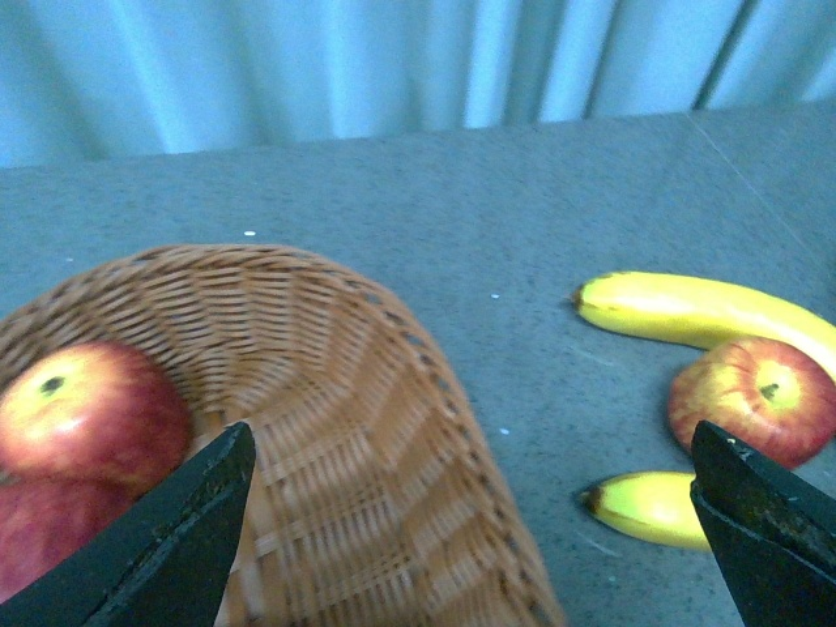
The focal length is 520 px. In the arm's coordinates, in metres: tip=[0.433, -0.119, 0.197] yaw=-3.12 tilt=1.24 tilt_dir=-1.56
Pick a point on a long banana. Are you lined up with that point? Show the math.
Long banana: at (698, 312)
Where the gripper would land if lowered vertically: (423, 611)
Offset right in the picture ≈ 0.162 m
Offset up in the picture ≈ 0.156 m
Picture right, in the arm's axes = (cos(yaw), sin(yaw)) = (cos(-3.12), sin(-3.12)) = (-1.000, -0.022)
Picture up, in the arm's axes = (-sin(yaw), cos(yaw)) = (0.022, -1.000)
Move = offset right · picture right + offset up · picture up = 0.162 · (-1.000, -0.022) + 0.156 · (0.022, -1.000) = (-0.159, -0.160) m
Target = tip + move = (0.433, -0.119) + (-0.159, -0.160) = (0.274, -0.279) m
Distance to move = √((-0.159)² + (-0.160)²) = 0.226 m
Lined up (within 0.02 m)? 0.226 ≥ 0.02, so no
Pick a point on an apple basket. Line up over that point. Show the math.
Apple basket: at (382, 521)
Where the gripper would land if lowered vertically: (423, 611)
Offset right in the picture ≈ -0.019 m
Offset up in the picture ≈ 0.038 m
Picture right, in the arm's axes = (cos(yaw), sin(yaw)) = (cos(-3.12), sin(-3.12)) = (-1.000, -0.022)
Picture up, in the arm's axes = (-sin(yaw), cos(yaw)) = (0.022, -1.000)
Move = offset right · picture right + offset up · picture up = -0.019 · (-1.000, -0.022) + 0.038 · (0.022, -1.000) = (0.020, -0.038) m
Target = tip + move = (0.433, -0.119) + (0.020, -0.038) = (0.453, -0.157) m
Distance to move = √(0.020² + (-0.038)²) = 0.043 m
Lined up before moving (within 0.02 m)? 0.043 ≥ 0.02, so no
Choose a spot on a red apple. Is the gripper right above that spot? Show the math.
Red apple: at (97, 412)
Where the gripper would land if lowered vertically: (423, 611)
Offset right in the picture ≈ -0.134 m
Offset up in the picture ≈ 0.057 m
Picture right, in the arm's axes = (cos(yaw), sin(yaw)) = (cos(-3.12), sin(-3.12)) = (-1.000, -0.022)
Picture up, in the arm's axes = (-sin(yaw), cos(yaw)) = (0.022, -1.000)
Move = offset right · picture right + offset up · picture up = -0.134 · (-1.000, -0.022) + 0.057 · (0.022, -1.000) = (0.135, -0.054) m
Target = tip + move = (0.433, -0.119) + (0.135, -0.054) = (0.568, -0.173) m
Distance to move = √(0.135² + (-0.054)²) = 0.145 m
Lined up (within 0.02 m)? 0.145 ≥ 0.02, so no
